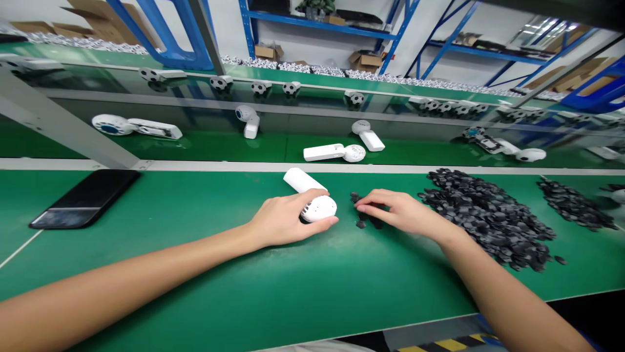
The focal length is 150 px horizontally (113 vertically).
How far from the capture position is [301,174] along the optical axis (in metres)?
0.323

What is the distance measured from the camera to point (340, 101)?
83.1 centimetres

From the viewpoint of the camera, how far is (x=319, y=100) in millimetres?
813

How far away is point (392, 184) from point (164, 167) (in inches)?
21.10

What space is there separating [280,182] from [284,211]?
13.7cm

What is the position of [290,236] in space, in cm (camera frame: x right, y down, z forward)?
(-3.8, 11.3, 21.9)

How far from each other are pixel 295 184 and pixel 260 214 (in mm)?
107

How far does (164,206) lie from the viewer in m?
0.292

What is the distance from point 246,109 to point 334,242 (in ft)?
1.810

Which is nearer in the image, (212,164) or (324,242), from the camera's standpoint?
(324,242)

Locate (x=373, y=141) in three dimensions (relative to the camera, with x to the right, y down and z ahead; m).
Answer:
(0.178, -0.150, 0.475)

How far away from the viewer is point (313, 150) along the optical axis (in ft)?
1.341

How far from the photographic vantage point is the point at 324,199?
0.251 metres

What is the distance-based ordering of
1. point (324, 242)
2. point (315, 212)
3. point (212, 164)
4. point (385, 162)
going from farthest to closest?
point (385, 162) > point (212, 164) > point (324, 242) > point (315, 212)

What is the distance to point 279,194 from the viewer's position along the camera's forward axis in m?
0.344

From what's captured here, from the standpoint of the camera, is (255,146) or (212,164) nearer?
(212,164)

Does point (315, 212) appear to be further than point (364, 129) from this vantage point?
No

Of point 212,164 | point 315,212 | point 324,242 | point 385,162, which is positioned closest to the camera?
point 315,212

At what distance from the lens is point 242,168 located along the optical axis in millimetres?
355

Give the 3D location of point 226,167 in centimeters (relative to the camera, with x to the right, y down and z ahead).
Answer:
(-20.9, -3.2, 35.2)

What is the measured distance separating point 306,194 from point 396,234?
221mm

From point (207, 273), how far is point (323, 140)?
52.5cm

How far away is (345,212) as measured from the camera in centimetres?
32.2
